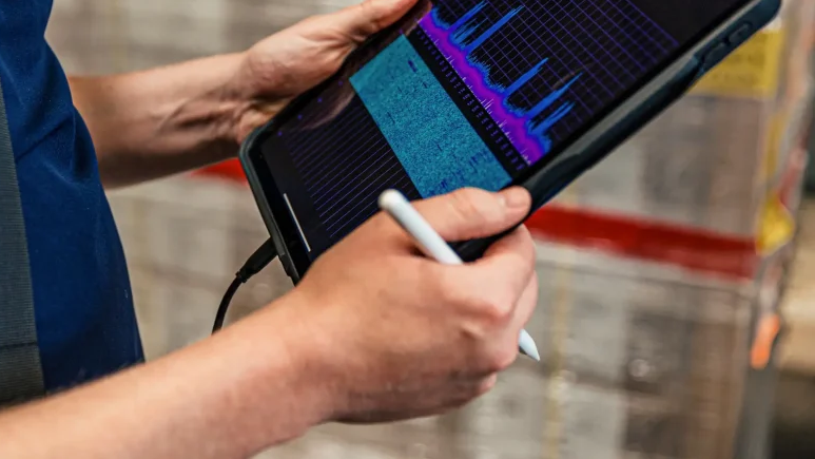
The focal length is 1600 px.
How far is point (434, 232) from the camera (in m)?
0.74
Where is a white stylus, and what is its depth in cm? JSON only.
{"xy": [435, 247], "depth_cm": 73.4}
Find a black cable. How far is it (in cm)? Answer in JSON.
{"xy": [243, 278], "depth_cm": 92.9}
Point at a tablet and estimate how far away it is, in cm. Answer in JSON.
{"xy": [512, 63], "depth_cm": 82.4}
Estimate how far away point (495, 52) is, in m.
0.84
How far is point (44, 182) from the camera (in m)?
0.84
